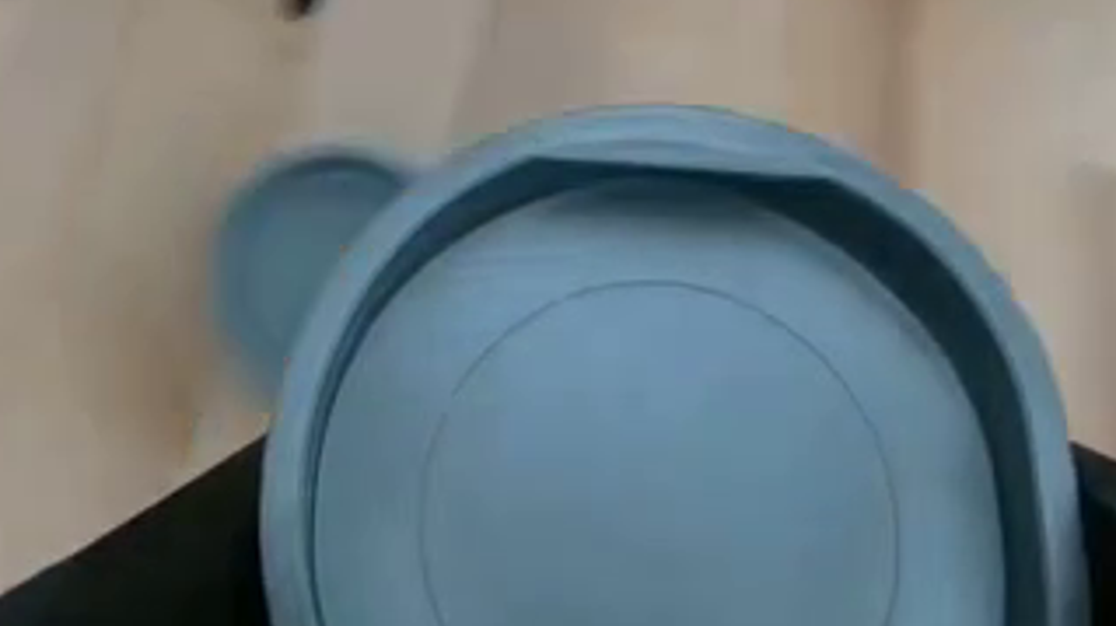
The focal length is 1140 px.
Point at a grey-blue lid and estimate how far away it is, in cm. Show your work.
Position in the image: (669, 526)
Opposite edges: (267, 496), (1072, 496)
Apparent size = 1072 - 267 = 805 px
Real size ≈ 6.1 cm
Distance from the camera = focal length · real size / apparent size = 1140 · 6.1 / 805 = 8.6 cm
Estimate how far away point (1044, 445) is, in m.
0.090
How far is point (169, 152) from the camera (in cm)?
31.4
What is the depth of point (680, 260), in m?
0.095
